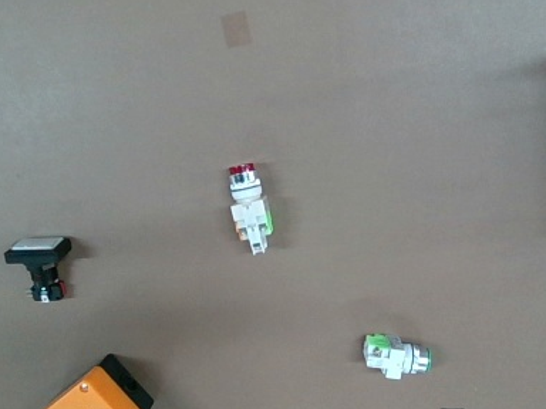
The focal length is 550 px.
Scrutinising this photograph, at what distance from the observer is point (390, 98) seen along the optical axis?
512 mm

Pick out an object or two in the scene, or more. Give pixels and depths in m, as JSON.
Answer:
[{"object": "red cap", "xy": [239, 169], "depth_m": 0.517}]

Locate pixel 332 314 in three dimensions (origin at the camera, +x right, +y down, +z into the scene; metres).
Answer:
(0.060, 0.111, 0.550)

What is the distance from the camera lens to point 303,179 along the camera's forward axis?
531 mm

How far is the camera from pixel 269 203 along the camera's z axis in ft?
1.762

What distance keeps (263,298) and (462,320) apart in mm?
201

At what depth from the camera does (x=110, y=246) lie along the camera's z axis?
55.7cm

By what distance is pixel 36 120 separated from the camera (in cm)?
54.2

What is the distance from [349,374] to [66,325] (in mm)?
293

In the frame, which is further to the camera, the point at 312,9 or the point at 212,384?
the point at 212,384

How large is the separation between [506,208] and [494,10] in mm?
184

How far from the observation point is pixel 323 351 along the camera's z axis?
21.91 inches

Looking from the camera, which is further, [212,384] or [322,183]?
[212,384]

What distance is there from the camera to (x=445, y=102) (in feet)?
1.667

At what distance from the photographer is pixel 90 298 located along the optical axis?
0.567 m

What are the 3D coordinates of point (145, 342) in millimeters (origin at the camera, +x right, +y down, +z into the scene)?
(-129, 142, 570)

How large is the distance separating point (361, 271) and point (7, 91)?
37.9cm
